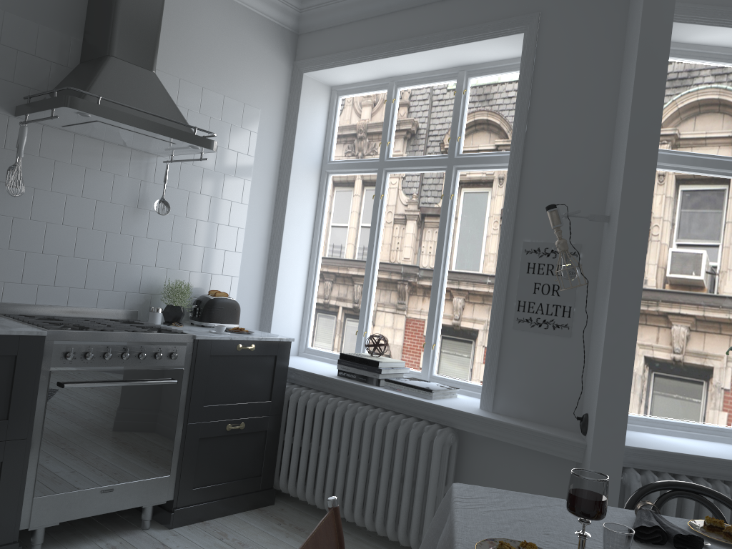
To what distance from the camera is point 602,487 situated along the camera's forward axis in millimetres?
1333

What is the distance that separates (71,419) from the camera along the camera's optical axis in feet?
9.58

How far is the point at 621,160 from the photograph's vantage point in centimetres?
280

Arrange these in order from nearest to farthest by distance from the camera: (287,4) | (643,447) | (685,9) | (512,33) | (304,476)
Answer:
(643,447) < (685,9) < (512,33) < (304,476) < (287,4)

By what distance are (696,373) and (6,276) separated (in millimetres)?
3590

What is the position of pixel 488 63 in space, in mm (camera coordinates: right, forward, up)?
(755, 3904, 1301)

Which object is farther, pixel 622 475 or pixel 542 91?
pixel 542 91

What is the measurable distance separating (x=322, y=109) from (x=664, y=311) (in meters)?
2.74

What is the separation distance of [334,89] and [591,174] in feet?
7.59

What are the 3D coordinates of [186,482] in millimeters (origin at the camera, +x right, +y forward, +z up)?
(-971, 3423, -1121)

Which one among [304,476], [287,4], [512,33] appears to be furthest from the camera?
[287,4]

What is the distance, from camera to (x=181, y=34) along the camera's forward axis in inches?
153

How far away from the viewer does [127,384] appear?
3.08m

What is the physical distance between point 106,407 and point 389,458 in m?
1.47

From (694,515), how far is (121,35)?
3617 mm

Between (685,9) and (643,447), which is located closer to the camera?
(643,447)

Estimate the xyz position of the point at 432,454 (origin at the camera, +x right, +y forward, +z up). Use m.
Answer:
(0.34, 3.23, -0.92)

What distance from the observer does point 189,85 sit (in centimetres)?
395

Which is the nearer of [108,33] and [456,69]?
[108,33]

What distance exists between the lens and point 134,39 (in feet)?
10.9

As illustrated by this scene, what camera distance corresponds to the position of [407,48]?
3.92 metres

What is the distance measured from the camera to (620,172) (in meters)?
2.78

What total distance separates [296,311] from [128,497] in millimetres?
1850
